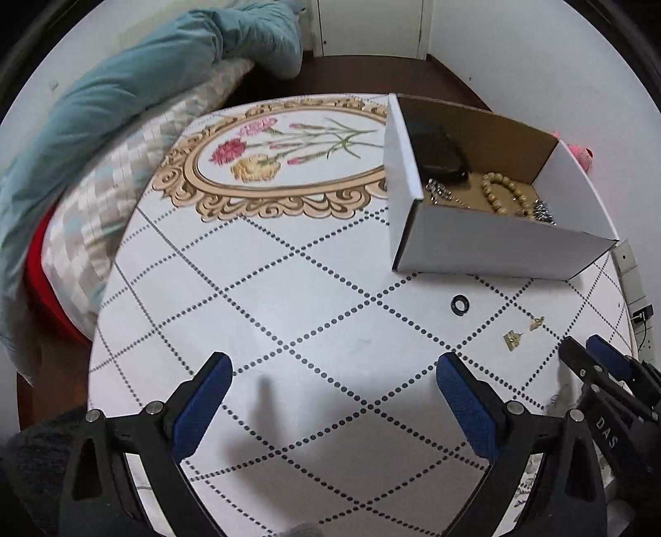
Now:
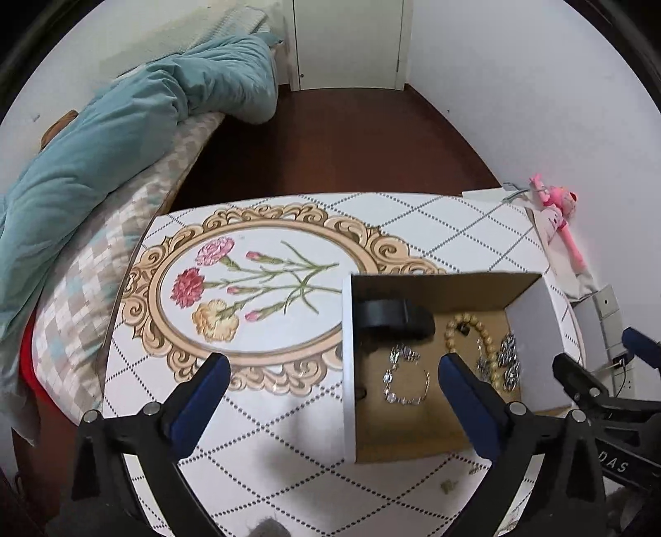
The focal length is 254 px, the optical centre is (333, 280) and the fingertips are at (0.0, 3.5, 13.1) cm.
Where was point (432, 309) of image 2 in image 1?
[468, 157]
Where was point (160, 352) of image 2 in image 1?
[189, 202]
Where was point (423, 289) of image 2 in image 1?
[458, 125]
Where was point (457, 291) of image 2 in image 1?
[489, 142]
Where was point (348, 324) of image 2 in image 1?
[402, 129]
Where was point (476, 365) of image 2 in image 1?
[515, 214]
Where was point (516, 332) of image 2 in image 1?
[546, 201]
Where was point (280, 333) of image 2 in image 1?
[322, 171]
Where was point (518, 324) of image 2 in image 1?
[547, 192]
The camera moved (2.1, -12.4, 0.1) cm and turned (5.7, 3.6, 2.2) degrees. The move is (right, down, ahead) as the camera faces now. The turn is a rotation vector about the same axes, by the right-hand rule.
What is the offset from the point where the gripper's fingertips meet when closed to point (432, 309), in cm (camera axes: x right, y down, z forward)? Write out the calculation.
Match in image 1: (468, 157)
Lens distortion: too large to triangulate
Estimated depth ≈ 21.1 cm
Right of the camera ≈ 8.8 cm
Down from the camera ≈ 2.6 cm
From the fingertips = (right, down, depth) - fingertips = (8.8, 2.6, 21.1) - (0.0, 3.5, 13.1) = (8.8, -0.9, 8.0) cm
Between the fingers? no
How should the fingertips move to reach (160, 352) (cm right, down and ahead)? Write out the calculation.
Match in image 1: (189, 202)
Lens distortion: too large to triangulate
Estimated depth ≈ 20.8 cm
Right of the camera ≈ -17.7 cm
Down from the camera ≈ 7.4 cm
From the fingertips = (right, down, depth) - fingertips = (-17.7, 7.4, 20.8) - (0.0, 3.5, 13.1) = (-17.7, 3.9, 7.7) cm
Between the fingers? no
